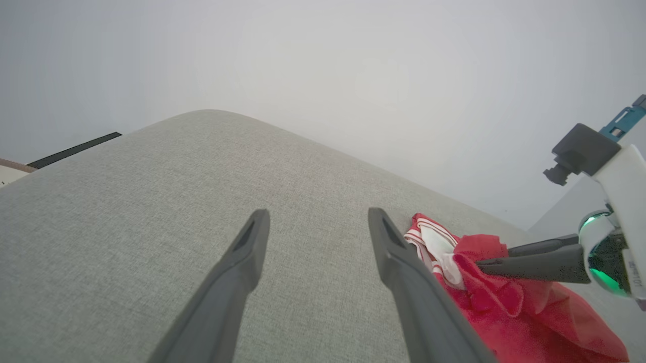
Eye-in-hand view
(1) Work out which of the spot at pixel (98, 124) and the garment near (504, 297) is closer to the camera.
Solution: The nearer one is the garment near (504, 297).
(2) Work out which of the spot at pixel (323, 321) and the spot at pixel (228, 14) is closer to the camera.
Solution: The nearer one is the spot at pixel (323, 321).
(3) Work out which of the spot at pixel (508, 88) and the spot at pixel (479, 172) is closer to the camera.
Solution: The nearer one is the spot at pixel (508, 88).
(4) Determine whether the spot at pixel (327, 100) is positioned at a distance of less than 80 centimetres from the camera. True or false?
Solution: True
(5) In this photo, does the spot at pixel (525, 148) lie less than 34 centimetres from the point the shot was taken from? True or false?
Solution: False
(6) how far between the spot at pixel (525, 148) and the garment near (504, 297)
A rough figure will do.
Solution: Looks like 52 centimetres.
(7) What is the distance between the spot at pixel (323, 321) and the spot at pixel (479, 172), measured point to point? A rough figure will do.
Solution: Estimated: 61 centimetres.
